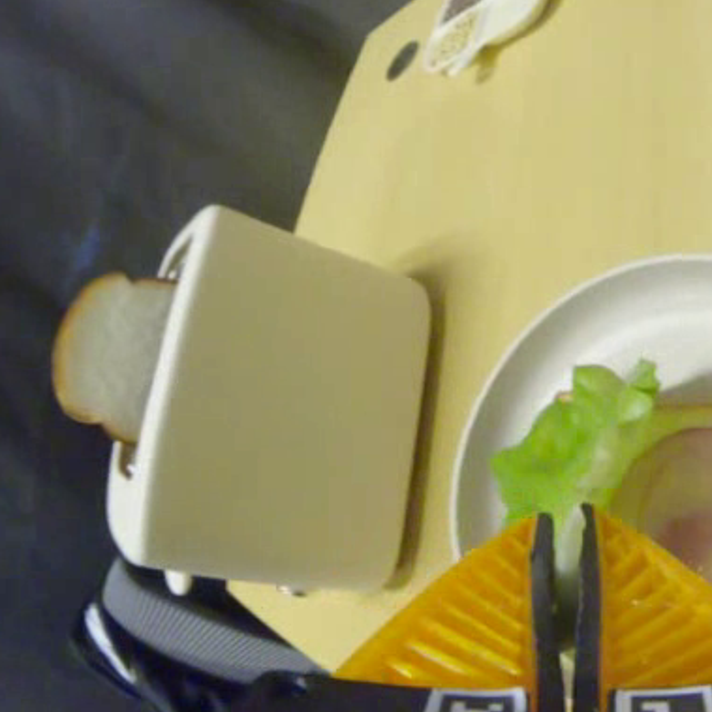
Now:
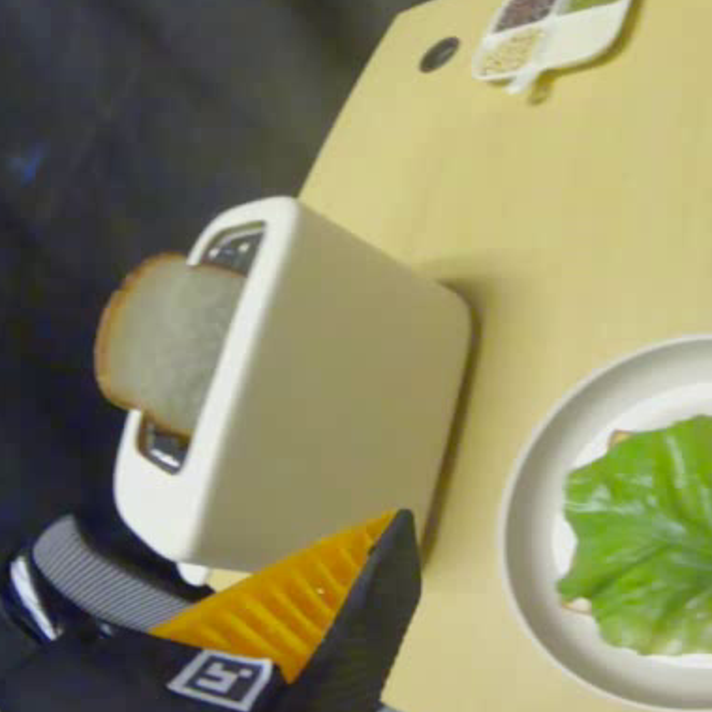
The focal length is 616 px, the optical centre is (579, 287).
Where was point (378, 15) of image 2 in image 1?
[351, 39]
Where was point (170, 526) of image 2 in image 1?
[131, 534]
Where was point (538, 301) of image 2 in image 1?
[496, 271]
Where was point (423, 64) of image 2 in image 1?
[390, 73]
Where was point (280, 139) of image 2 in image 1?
[276, 174]
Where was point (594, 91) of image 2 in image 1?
[534, 54]
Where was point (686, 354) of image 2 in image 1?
[620, 290]
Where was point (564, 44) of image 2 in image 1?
[499, 17]
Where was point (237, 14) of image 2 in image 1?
[215, 63]
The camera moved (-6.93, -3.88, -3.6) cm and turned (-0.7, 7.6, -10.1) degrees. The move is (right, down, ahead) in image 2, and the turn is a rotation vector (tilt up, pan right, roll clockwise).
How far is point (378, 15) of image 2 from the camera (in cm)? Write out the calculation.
Match in image 1: (351, 39)
Lens distortion: too large to triangulate
Depth ≈ 84.6 cm
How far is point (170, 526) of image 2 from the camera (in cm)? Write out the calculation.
Match in image 1: (131, 534)
Lens distortion: too large to triangulate
Depth ≈ 21.8 cm
